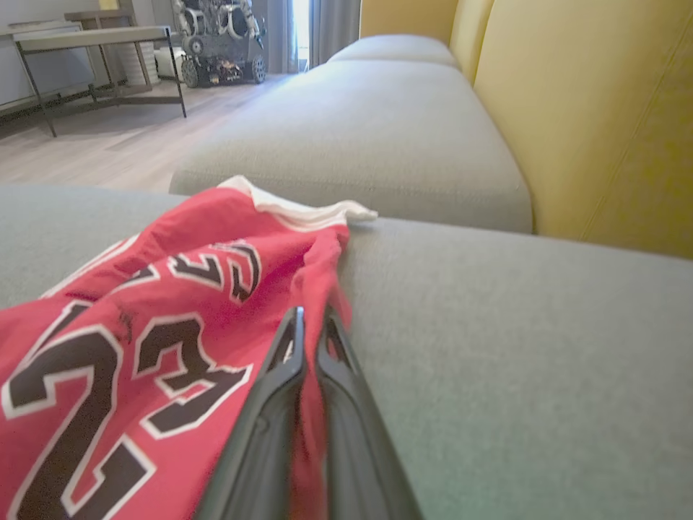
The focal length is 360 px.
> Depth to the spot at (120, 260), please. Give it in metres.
About 0.174 m
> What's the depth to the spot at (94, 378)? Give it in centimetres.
About 11.2 cm
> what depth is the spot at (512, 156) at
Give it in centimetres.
About 67.4 cm
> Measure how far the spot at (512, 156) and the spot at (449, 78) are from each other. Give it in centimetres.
About 54.5 cm
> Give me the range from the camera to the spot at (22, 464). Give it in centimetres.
About 8.9 cm
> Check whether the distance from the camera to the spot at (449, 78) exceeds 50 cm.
Yes
